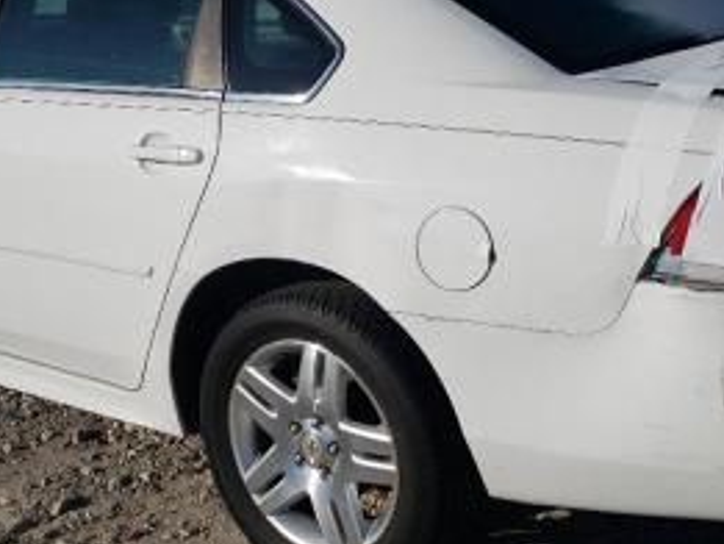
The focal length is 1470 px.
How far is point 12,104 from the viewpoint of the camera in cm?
374

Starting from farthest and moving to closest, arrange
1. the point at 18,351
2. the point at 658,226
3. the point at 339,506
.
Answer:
the point at 18,351
the point at 339,506
the point at 658,226

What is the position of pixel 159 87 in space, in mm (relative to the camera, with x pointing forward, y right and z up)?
(3490, -486, 443)

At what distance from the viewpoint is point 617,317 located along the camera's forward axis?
2807 millimetres

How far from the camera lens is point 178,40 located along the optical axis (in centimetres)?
352

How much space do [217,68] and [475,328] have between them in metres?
0.93

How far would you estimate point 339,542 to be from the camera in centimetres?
330

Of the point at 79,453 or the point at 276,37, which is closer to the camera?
the point at 276,37

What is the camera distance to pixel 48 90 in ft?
12.1

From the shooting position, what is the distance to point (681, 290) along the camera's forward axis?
2.74m

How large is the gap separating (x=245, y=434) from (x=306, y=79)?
2.73 ft

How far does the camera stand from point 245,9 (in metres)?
3.42

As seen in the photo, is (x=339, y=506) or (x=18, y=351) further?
(x=18, y=351)

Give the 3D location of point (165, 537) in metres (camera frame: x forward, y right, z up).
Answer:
(3.68, -0.50, -0.67)

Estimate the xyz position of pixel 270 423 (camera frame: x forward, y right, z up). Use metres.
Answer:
(3.33, -0.21, -0.34)

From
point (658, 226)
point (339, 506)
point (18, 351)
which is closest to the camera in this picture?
point (658, 226)

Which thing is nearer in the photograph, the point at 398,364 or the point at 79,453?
the point at 398,364

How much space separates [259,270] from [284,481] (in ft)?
1.61

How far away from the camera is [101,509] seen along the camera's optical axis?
3.83 meters

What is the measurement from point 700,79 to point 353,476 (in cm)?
112

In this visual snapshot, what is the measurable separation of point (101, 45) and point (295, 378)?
1.03 meters

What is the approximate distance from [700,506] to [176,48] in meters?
1.61

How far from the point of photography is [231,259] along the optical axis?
326cm
